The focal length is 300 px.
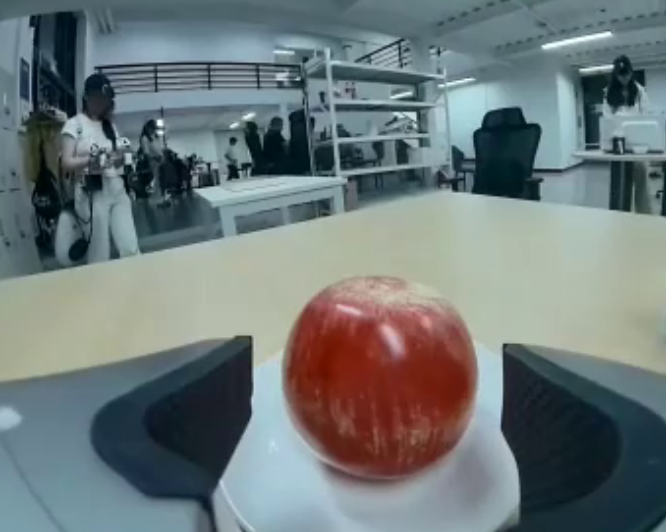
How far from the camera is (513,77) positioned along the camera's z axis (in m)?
3.908

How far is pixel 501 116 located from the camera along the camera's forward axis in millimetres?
1685

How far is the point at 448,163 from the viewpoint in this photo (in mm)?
3770

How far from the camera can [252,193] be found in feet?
3.732

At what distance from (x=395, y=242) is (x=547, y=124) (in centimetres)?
537.9

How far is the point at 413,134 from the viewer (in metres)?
3.350

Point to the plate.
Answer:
(370, 521)

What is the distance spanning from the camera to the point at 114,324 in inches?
11.11

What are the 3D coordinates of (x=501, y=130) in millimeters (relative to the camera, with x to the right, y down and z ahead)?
(1174, -913, 1697)

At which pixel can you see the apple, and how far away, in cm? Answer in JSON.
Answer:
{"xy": [380, 375], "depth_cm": 8.7}

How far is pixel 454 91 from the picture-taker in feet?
14.518

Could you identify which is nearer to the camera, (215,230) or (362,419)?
(362,419)

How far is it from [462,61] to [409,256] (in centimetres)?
556.5

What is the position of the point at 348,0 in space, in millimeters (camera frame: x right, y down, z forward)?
(95, -3119, 2643)

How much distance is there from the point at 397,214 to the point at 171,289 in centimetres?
40.5

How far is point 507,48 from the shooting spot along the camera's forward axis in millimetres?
3650

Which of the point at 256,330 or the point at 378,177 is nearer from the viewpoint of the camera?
the point at 256,330

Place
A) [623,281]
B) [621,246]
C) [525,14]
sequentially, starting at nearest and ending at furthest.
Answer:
[623,281], [621,246], [525,14]

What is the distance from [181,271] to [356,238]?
25.9 centimetres
